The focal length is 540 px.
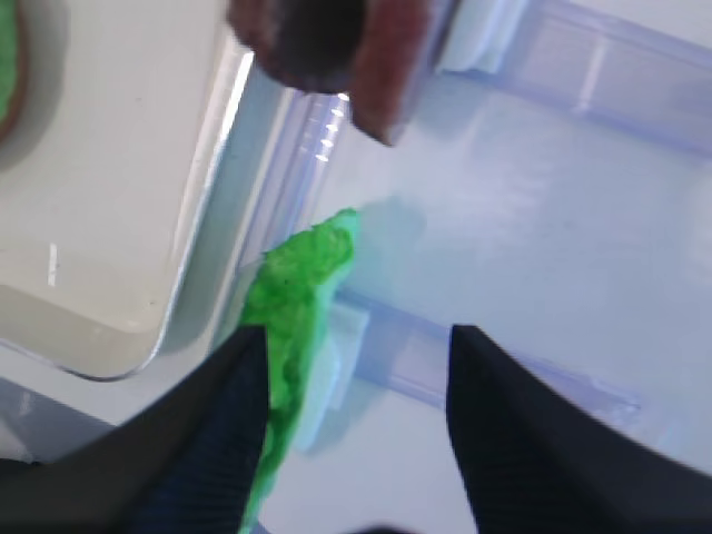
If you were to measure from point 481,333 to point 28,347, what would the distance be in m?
0.20

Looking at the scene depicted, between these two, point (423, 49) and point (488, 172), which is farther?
point (488, 172)

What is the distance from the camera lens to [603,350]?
214 mm

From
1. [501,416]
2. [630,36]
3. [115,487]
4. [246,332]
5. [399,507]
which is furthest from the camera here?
[399,507]

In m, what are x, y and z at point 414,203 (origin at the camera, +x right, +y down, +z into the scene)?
(0.022, -0.019, 0.213)

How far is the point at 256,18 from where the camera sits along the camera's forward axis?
0.13 m

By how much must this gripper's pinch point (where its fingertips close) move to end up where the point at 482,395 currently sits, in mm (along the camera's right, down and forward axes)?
(21, -8, -25)

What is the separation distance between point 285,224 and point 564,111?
4.50 inches

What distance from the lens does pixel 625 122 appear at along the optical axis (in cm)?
19.4

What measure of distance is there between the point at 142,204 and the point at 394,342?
0.12 m

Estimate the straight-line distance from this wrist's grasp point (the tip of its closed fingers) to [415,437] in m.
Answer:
0.13

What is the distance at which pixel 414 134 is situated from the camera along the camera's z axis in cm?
20.7

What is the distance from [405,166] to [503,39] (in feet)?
0.18

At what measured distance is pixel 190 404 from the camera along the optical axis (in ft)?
0.28

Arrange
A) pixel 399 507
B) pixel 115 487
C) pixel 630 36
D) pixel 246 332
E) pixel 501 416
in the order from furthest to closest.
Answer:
pixel 399 507 → pixel 630 36 → pixel 246 332 → pixel 501 416 → pixel 115 487

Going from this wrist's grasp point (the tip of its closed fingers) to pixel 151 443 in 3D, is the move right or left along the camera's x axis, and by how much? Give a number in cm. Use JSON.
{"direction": "left", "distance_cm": 2.7}

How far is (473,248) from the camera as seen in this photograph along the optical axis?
213 millimetres

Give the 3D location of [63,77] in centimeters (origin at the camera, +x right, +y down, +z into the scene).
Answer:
(-11.9, -7.0, 22.1)

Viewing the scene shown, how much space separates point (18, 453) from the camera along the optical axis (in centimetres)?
54.9

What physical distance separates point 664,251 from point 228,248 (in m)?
0.17

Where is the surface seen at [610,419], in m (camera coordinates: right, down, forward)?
(0.101, 0.068, 0.220)

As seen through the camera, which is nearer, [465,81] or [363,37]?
[363,37]

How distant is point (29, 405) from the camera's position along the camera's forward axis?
535 millimetres

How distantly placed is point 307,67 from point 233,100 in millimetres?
79

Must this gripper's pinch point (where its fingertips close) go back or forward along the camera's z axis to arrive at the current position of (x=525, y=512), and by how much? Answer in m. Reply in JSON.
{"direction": "back", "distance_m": 0.046}

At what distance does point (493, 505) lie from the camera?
9.0cm

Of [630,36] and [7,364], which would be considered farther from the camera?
[7,364]
